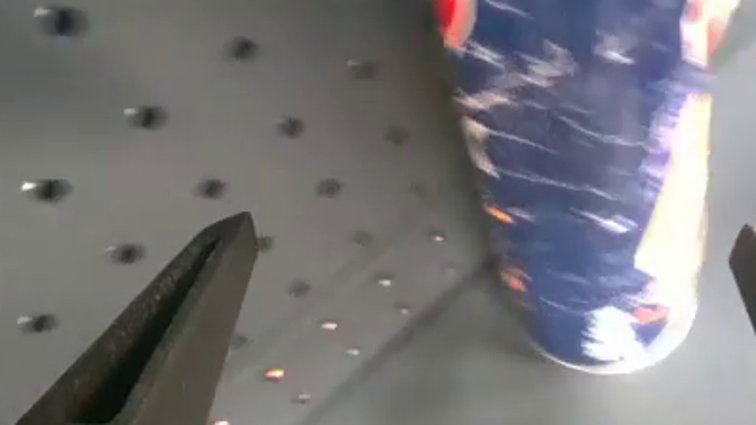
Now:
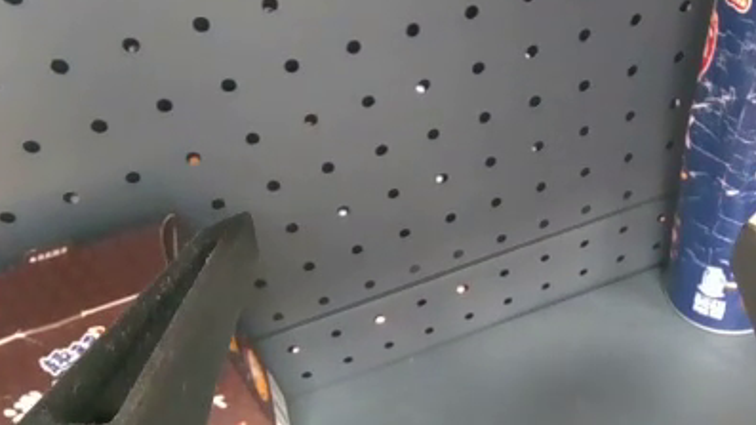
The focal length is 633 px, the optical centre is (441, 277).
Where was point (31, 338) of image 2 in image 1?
out of view
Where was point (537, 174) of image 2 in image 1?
hidden
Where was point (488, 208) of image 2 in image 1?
hidden
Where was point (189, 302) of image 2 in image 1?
on the gripper
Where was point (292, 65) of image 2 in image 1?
out of view
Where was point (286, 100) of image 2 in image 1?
out of view
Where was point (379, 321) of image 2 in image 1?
out of view
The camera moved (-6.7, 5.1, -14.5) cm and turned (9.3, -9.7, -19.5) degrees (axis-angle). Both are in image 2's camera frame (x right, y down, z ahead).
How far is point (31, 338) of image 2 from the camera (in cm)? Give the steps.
Same point in image 1: out of view, so can't triangulate
Depth: about 20.0 cm
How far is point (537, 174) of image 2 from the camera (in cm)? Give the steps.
Same point in image 1: hidden, so can't triangulate
Depth: about 29.9 cm
